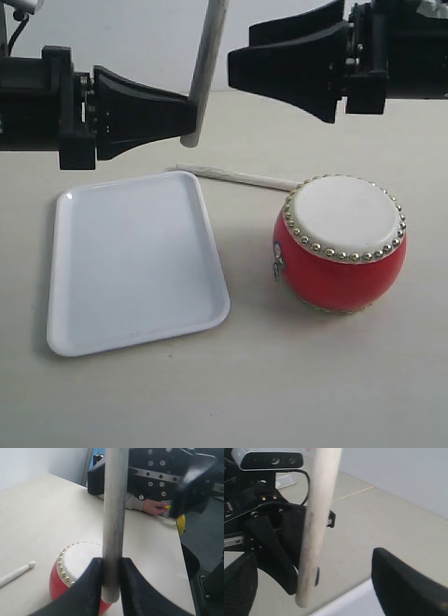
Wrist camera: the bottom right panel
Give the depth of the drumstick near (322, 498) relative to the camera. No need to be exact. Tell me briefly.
Relative to the camera, the drumstick near (322, 498) sits at a depth of 11cm.
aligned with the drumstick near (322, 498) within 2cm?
No.
